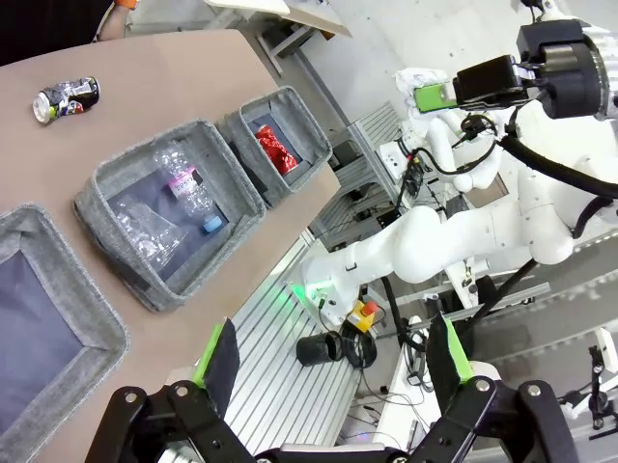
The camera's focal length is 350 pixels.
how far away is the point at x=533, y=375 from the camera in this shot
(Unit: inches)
97.2 inches
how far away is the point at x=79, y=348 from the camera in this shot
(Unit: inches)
14.5 inches
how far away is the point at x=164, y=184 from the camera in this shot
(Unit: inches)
22.3 inches
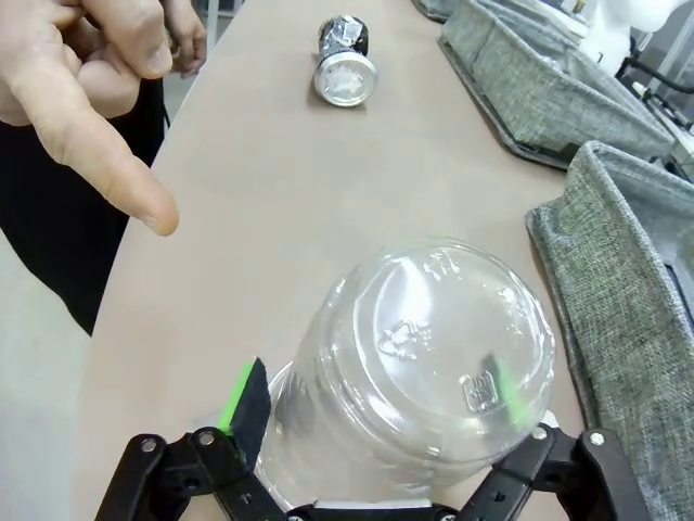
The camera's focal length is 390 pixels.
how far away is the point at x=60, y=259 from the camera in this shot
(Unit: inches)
16.2 inches
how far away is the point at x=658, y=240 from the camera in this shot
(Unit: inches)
12.1 inches
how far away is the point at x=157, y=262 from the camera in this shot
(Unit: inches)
7.7 inches
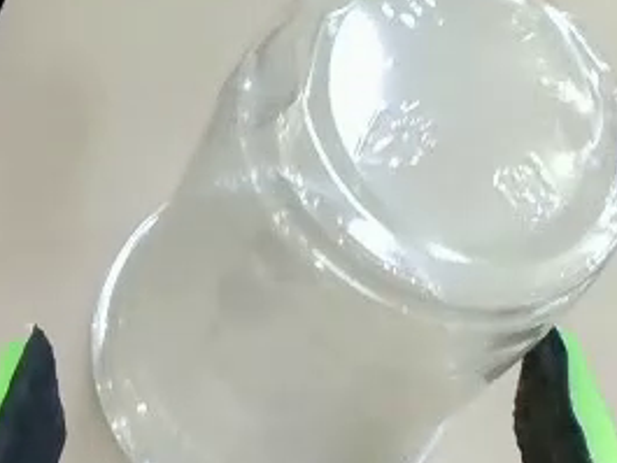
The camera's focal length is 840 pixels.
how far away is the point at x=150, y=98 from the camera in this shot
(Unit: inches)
8.6 inches
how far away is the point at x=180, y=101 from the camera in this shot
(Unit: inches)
8.7 inches
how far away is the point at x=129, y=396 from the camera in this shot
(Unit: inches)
6.8 inches
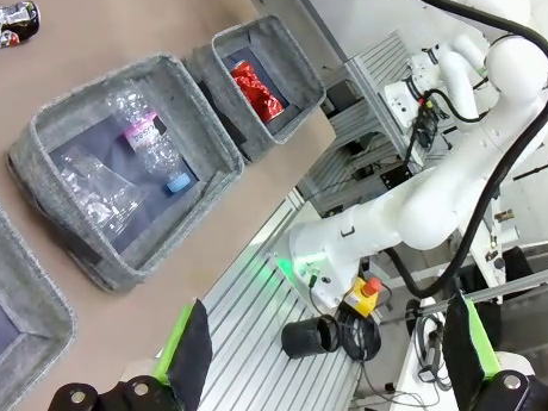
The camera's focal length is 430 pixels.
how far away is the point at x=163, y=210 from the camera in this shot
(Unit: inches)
23.7 inches
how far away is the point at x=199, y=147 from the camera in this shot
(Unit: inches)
26.5 inches
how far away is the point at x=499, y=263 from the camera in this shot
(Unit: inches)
85.3 inches
